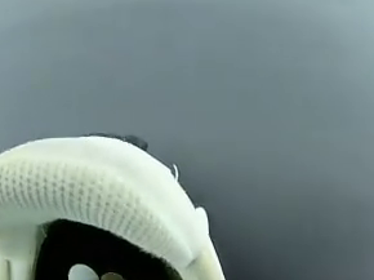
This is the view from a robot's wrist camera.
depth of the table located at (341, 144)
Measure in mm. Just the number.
184
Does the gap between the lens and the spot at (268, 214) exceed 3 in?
Yes
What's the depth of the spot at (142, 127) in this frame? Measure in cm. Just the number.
17.3
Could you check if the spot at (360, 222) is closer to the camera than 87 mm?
No
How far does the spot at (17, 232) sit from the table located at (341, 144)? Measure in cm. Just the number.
20.7
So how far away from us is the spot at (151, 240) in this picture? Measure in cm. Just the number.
6.5
